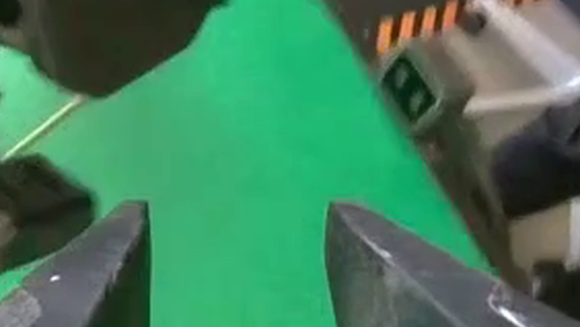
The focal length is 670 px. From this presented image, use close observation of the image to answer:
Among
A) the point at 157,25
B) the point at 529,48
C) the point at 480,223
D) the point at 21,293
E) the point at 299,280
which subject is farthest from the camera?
the point at 529,48

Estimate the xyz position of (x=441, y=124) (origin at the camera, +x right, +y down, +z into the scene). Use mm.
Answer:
(90, -25, 429)

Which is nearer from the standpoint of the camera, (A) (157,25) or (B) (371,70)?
(A) (157,25)

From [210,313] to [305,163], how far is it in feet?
0.36

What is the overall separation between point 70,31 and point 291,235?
0.788 feet

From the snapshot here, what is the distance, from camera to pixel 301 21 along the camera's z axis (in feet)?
1.54

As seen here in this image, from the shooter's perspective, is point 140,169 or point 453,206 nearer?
point 140,169

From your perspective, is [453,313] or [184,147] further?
[184,147]

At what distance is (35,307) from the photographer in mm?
67

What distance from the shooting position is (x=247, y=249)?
38.1 cm

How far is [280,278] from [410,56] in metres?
0.16

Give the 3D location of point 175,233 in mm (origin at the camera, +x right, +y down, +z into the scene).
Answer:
(-65, 39, 374)

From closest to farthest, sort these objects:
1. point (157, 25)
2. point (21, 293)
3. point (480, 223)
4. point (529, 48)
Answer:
1. point (21, 293)
2. point (157, 25)
3. point (480, 223)
4. point (529, 48)

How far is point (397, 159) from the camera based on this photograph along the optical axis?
1.431 feet

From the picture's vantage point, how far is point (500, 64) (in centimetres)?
166.1

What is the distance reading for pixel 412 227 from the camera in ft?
1.37

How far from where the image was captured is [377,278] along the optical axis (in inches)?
3.47

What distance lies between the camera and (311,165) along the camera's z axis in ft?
1.37

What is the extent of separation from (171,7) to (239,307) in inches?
8.45

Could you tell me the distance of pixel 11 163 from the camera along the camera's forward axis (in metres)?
0.22

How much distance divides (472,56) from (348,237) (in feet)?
5.33

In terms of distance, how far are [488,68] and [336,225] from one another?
5.322 feet

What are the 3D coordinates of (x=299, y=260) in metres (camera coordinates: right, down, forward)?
(0.004, 0.054, 0.387)
